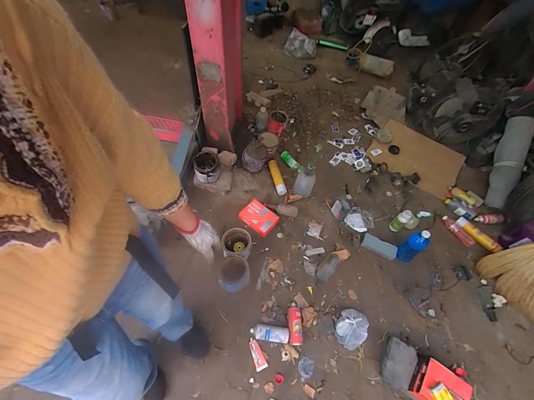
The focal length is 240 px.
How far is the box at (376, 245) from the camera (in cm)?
143.1
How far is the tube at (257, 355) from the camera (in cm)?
112.9
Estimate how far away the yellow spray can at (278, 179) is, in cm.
167.4
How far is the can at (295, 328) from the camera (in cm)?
119.1
